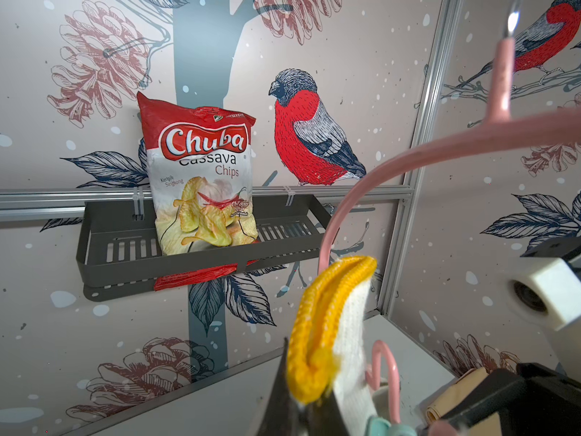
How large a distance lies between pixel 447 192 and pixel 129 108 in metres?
0.778

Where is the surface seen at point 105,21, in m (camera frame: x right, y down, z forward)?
(-0.270, -0.268, 0.359)

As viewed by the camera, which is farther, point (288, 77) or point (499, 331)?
point (499, 331)

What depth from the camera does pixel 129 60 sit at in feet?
1.265

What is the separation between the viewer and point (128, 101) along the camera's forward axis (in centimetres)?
40.2

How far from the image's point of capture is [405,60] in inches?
25.24

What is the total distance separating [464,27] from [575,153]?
15.49 inches

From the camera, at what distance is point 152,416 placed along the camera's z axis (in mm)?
503

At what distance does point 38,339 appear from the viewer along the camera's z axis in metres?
0.437

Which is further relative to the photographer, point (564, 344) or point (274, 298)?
point (274, 298)

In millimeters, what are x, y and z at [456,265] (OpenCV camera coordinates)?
(478, 127, 691)

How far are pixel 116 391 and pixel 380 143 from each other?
83.8 centimetres

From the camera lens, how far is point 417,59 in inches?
25.96

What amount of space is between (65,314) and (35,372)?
0.105 m

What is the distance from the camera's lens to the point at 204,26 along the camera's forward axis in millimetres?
419

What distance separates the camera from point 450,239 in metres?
0.697

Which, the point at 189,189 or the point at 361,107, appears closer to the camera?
the point at 189,189
